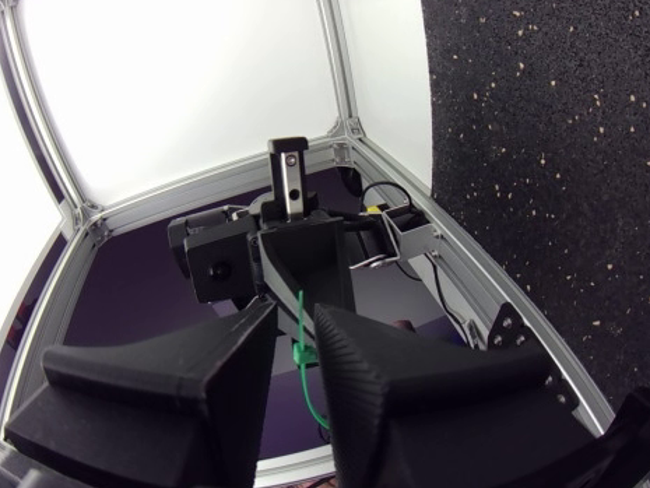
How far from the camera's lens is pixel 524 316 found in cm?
30.0

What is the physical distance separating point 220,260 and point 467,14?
1.107 ft

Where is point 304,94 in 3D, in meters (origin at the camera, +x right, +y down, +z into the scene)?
(-0.047, -0.361, 0.708)

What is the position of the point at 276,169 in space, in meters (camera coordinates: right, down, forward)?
(-0.028, -0.043, 0.179)

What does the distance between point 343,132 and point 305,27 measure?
0.915ft

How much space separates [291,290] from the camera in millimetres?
150

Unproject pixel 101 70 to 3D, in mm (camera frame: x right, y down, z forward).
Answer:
(-509, -396, 514)

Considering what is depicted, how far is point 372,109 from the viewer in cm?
63.7

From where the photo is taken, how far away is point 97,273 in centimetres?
194.0

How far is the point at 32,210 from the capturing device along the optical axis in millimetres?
490

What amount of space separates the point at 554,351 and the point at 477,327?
22.3 cm

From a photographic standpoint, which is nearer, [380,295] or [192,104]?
[192,104]

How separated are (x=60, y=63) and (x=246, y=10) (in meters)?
0.47

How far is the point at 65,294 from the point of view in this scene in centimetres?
51.6

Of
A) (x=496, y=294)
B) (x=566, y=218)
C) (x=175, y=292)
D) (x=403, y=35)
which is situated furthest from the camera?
(x=175, y=292)

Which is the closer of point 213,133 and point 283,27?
point 283,27

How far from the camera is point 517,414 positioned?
0.124ft

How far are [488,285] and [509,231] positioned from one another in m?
0.08

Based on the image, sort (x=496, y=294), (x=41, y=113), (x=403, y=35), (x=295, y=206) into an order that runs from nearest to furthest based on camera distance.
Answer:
(x=295, y=206) → (x=496, y=294) → (x=403, y=35) → (x=41, y=113)

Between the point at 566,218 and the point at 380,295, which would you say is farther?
the point at 380,295

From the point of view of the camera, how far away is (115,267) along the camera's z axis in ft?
6.52

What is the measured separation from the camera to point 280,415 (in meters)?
1.44

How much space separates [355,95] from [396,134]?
0.20 m
